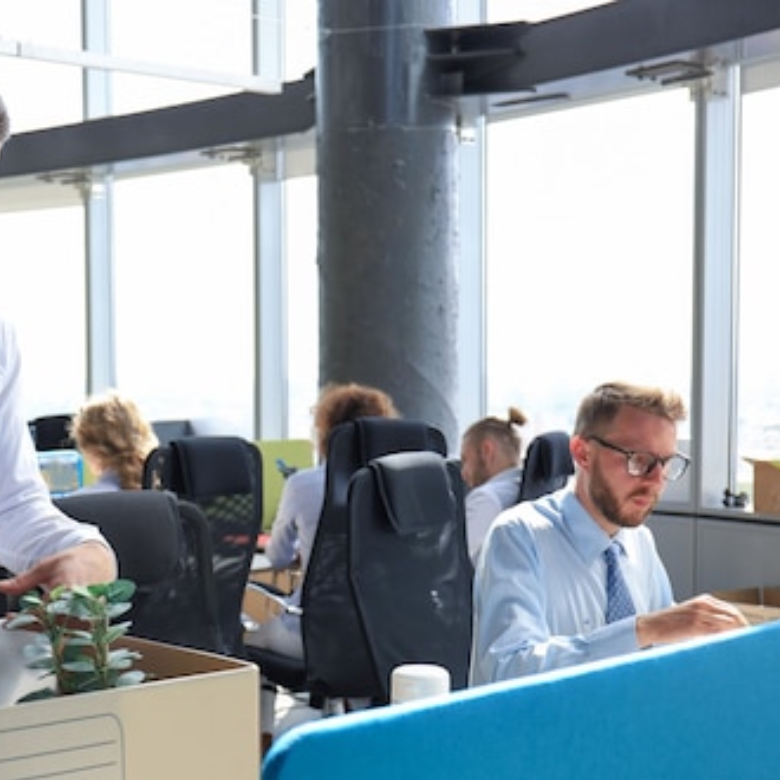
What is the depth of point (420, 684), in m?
1.417
